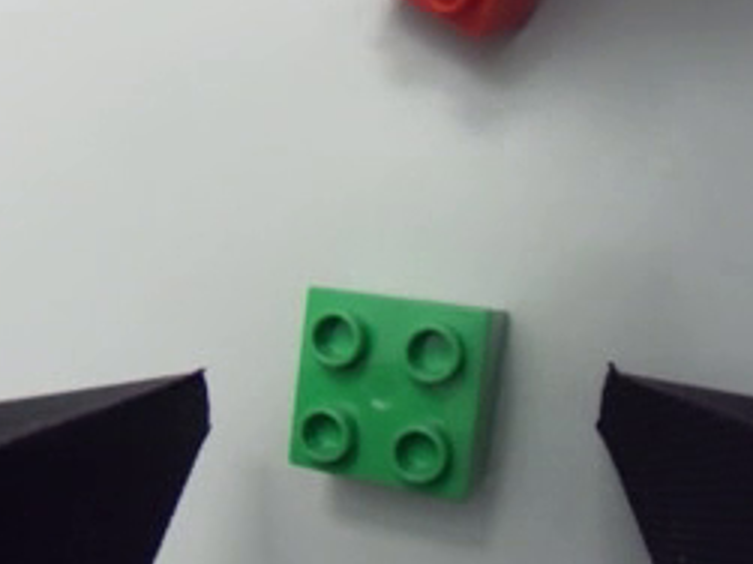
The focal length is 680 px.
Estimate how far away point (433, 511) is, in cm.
12.1
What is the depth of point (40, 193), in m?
0.162
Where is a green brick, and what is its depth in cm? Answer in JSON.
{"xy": [394, 352], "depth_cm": 10.7}
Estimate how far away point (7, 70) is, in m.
0.173
